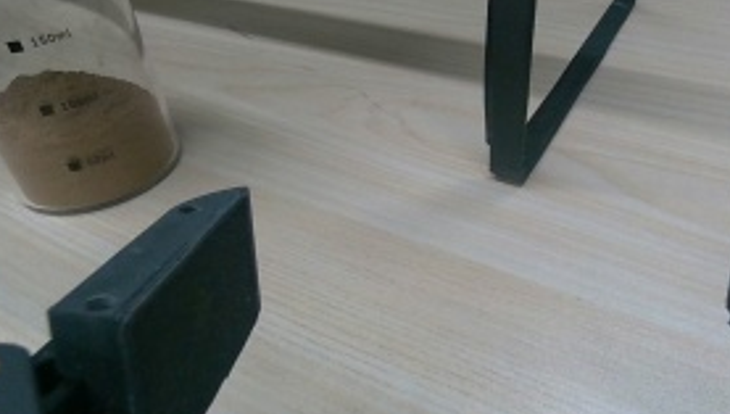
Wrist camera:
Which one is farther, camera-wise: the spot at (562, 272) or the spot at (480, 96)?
the spot at (480, 96)

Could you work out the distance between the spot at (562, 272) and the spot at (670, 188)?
5.1 cm

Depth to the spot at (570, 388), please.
11.4 cm

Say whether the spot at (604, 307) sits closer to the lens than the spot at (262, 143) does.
yes

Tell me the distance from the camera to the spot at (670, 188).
16.0 cm

